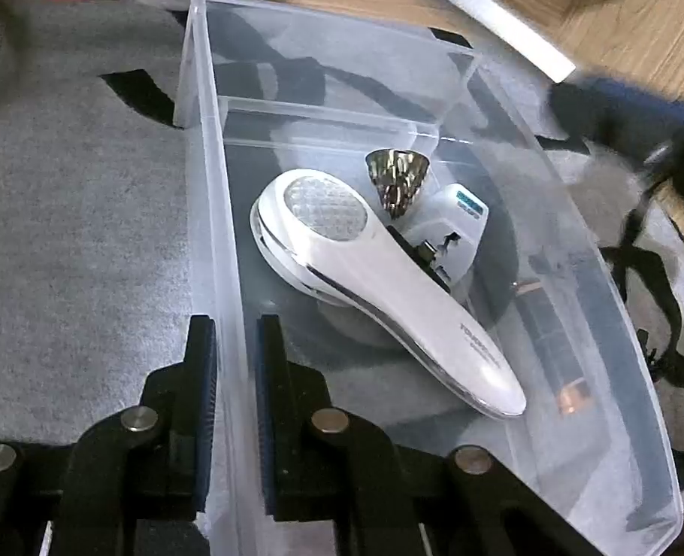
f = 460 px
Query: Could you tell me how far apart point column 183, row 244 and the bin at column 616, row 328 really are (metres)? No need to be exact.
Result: They're about 0.19 m apart.
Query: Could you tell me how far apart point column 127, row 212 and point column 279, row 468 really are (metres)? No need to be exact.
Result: They're about 0.15 m apart.
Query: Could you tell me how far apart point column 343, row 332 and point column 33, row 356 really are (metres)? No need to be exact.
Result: They're about 0.12 m apart.
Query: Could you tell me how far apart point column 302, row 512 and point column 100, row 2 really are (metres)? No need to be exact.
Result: They're about 0.28 m apart.
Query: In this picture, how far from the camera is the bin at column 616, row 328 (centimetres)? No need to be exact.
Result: Roughly 17 cm.
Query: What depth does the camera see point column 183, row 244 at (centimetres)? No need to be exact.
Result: Point column 183, row 244 sits about 19 cm away.
